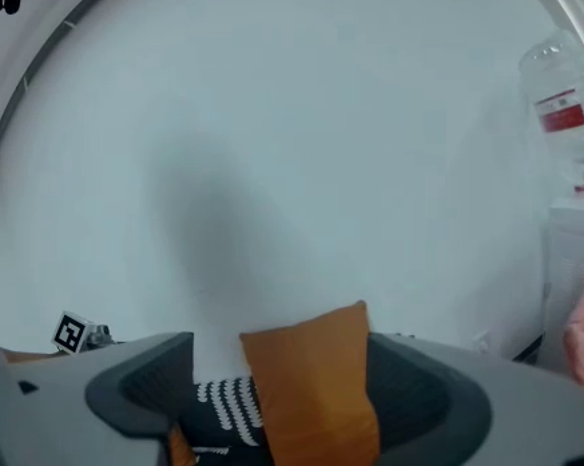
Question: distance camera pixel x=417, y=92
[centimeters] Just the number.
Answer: 47.2

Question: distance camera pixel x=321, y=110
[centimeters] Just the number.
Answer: 49.8

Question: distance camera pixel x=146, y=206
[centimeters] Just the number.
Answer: 56.5

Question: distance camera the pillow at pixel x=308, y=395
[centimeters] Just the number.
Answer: 43.2

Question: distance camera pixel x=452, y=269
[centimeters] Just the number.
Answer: 53.8

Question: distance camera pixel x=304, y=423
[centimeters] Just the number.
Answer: 40.6

